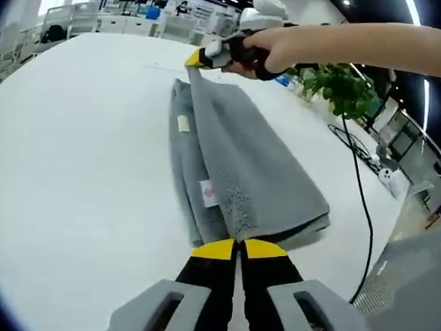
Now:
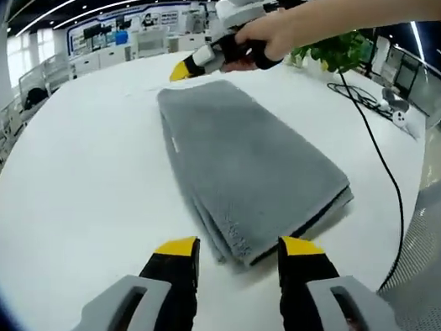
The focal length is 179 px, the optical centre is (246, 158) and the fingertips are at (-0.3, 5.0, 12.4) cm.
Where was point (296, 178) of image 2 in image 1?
[284, 190]
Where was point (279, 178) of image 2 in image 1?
[269, 185]
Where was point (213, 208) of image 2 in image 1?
[211, 190]
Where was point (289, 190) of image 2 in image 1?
[276, 198]
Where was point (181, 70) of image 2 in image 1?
[194, 59]
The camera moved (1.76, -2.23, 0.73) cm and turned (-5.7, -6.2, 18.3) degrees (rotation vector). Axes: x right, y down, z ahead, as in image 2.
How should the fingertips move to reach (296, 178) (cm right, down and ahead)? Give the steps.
Match in image 1: (284, 190)
Lens distortion: small
Without the rotation = (284, 190) rotated by (5.7, 6.2, -18.3) degrees = (310, 156)
Disparity in y = 156 - 178 = -22 px
Pixels from centre = 156 - 158 = -2 px
Depth = (focal length · move down - pixels from centre · move ahead) / disparity = (179 · (-2.23) - (-2) · 0.73) / (-22) = (-399.17 - (-1.46)) / (-22) = -397.71 / (-22) = 18.1 cm
Right of the camera ≈ 5.2 cm
Down from the camera ≈ 2.1 cm
From the fingertips = (right, down, depth) - fingertips = (5.2, 2.1, 18.1) - (-0.3, 5.0, 12.4) = (5.5, -2.9, 5.7) cm
Between the fingers? no
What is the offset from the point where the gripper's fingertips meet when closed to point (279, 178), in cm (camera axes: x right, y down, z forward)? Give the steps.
Match in image 1: (269, 185)
Lens distortion: small
Without the rotation = (269, 185) rotated by (5.7, 6.2, -18.3) degrees = (293, 156)
Disparity in y = 156 - 178 = -22 px
Pixels from centre = 156 - 158 = -2 px
Depth = (focal length · move down - pixels from centre · move ahead) / disparity = (179 · (-2.23) - (-2) · 0.73) / (-22) = (-399.17 - (-1.46)) / (-22) = -397.71 / (-22) = 18.1 cm
Right of the camera = (x - centre x) · depth / focal length = (279 - 246) · 18.1 / 179 = 3.3 cm
Down from the camera = (y - centre y) · depth / focal length = (178 - 158) · 18.1 / 179 = 2.0 cm
From the fingertips = (right, down, depth) - fingertips = (3.3, 2.0, 18.1) - (-0.3, 5.0, 12.4) = (3.6, -3.0, 5.7) cm
Between the fingers? no
